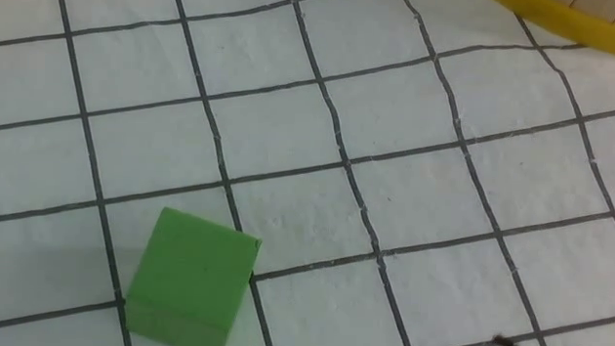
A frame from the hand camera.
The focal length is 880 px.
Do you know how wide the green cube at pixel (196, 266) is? 3.4cm
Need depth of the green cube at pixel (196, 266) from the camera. 28.2cm
